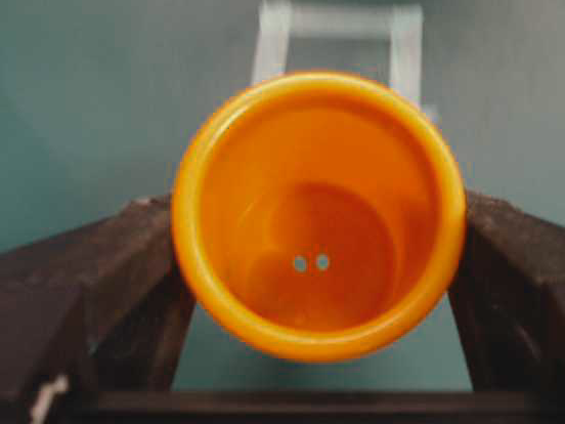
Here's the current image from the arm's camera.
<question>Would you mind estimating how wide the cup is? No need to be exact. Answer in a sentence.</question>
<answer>The cup measures 6 centimetres across.</answer>
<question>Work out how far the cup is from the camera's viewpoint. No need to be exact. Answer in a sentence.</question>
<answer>The estimated depth of the cup from the camera is 16 centimetres.</answer>
